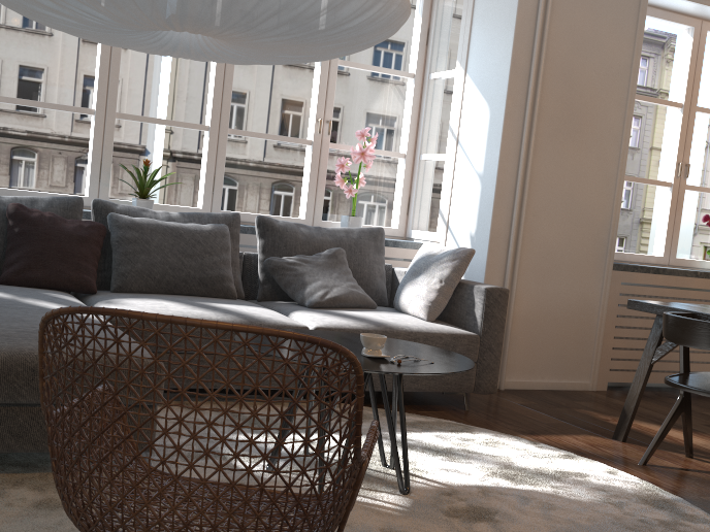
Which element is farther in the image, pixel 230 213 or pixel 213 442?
pixel 230 213

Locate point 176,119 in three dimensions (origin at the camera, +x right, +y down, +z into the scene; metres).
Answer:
(-10.75, -8.87, 54.79)

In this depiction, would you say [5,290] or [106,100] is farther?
[106,100]

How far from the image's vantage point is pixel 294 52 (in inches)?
119

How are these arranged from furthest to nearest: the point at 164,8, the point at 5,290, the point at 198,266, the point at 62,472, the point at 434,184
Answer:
the point at 434,184 → the point at 198,266 → the point at 5,290 → the point at 164,8 → the point at 62,472

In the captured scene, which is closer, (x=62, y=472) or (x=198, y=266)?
(x=62, y=472)

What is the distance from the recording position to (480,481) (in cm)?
338

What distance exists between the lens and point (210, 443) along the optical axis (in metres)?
3.46

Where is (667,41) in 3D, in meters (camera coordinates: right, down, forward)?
(19.64, -14.14, 58.84)

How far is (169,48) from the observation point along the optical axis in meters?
3.20

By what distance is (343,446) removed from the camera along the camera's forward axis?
5.87ft

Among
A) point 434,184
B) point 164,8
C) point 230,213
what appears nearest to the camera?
point 164,8

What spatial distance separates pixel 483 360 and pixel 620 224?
56.1 m

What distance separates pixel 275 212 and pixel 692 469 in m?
51.4

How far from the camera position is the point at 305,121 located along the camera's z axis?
180 feet

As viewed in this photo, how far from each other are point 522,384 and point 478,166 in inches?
52.8

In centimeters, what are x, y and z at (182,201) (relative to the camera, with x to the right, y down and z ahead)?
(-1046, -390, 5484)

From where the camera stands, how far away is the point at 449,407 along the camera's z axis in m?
4.75

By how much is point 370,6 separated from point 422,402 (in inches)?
101

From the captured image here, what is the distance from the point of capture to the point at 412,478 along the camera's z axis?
3.31 m

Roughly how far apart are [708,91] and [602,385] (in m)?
18.6

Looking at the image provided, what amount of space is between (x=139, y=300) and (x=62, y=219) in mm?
650

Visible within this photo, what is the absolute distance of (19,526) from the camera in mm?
2411
